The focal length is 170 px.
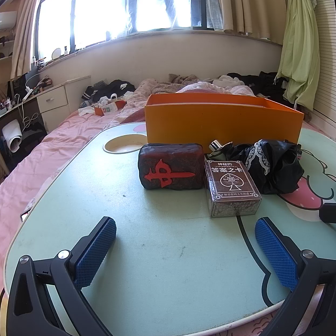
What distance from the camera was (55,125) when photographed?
1.204 metres

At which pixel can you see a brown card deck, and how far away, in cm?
[231, 189], 12.0 cm

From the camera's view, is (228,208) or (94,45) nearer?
(228,208)

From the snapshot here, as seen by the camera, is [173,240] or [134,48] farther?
[134,48]

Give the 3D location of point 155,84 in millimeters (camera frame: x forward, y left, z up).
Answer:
(1217, 112, 673)

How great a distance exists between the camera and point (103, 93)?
1245 mm

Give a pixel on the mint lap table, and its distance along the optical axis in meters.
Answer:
(137, 233), 0.118 meters

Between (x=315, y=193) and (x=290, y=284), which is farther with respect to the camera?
(x=315, y=193)

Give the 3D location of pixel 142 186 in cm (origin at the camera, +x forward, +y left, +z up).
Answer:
(16.6, 2.6, -1.8)

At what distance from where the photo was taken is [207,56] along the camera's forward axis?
112.8 centimetres

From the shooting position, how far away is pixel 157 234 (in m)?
0.116

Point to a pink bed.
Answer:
(24, 164)

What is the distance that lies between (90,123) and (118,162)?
86.7cm

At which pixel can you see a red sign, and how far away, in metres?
(171,166), 0.145 metres

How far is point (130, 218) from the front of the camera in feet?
0.431

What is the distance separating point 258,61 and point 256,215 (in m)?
1.532

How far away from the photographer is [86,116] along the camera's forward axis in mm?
1084

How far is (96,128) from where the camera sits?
83.2 centimetres

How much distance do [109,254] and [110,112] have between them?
1115 mm

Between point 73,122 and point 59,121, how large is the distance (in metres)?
0.353

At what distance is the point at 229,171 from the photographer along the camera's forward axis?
0.137m

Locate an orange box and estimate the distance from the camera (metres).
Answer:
(220, 120), 0.186 metres
